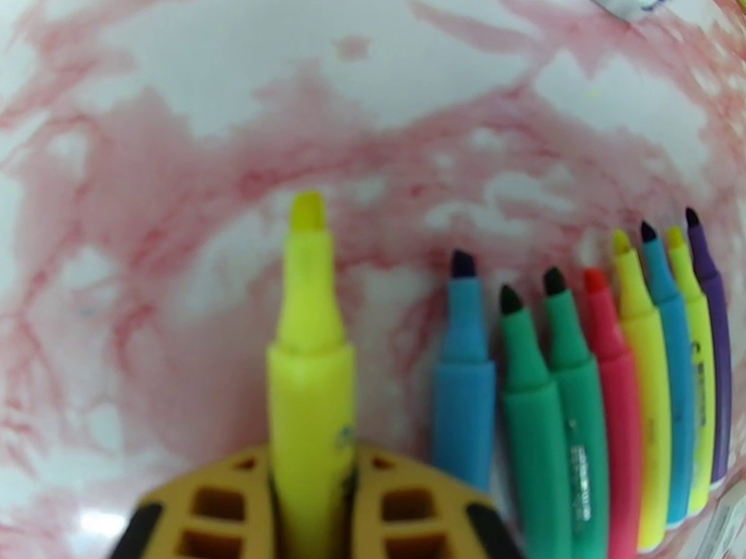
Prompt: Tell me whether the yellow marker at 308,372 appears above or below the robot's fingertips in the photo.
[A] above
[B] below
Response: A

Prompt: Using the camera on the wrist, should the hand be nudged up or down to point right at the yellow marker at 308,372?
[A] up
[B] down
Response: A

